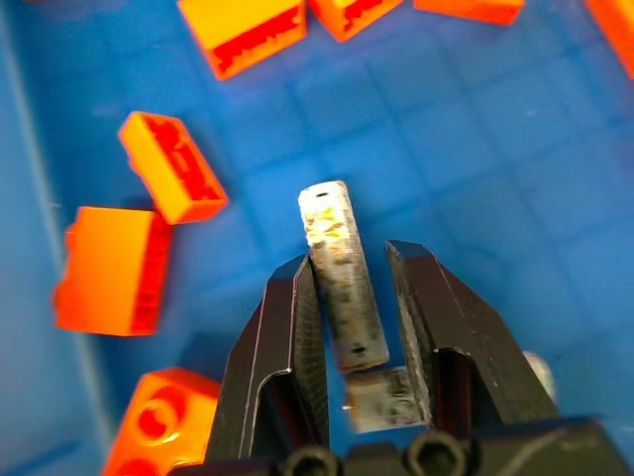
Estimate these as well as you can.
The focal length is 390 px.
Question: I'm curious how wide the battery at pixel (338,258) is. I need it in inches.
Answer: Something like 0.5 in.

Question: Please report the distance between the lens and the battery at pixel (338,258). I need it in inches.
Answer: I'd say 4.1 in.

Question: Could you tell me how long the battery at pixel (338,258) is in the real world in inches?
Answer: Probably 2.0 in.

